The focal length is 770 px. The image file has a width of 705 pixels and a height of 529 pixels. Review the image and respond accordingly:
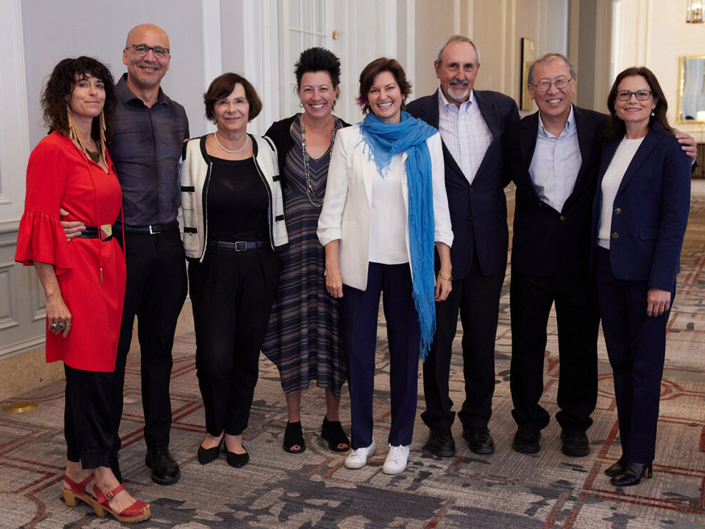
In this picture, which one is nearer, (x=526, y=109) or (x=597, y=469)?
(x=597, y=469)

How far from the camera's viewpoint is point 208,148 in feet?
9.92

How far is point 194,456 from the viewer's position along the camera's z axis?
3.28 meters

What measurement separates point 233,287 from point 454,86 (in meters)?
1.21

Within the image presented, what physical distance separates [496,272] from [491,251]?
10cm

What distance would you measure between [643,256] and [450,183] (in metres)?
0.80

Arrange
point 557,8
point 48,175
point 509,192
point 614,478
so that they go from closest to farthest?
point 48,175 < point 614,478 < point 509,192 < point 557,8

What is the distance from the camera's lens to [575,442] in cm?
328

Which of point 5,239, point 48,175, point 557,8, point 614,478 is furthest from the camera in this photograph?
point 557,8

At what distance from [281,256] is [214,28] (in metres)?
2.73

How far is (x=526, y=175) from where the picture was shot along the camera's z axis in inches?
122

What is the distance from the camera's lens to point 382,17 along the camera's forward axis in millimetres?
7267

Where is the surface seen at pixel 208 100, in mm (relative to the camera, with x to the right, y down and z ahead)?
(-556, -631, 2968)

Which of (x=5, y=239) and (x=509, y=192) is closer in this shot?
(x=5, y=239)

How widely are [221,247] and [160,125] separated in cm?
52

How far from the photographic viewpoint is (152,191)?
113 inches

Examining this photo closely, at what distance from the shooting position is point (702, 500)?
111 inches

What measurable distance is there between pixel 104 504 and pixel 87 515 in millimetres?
89

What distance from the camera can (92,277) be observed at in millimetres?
2579

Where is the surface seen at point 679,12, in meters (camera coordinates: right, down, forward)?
(7.61, -5.86, 17.98)

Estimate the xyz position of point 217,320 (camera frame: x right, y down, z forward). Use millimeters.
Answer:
(-534, 219, 3044)

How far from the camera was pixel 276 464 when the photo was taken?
125 inches
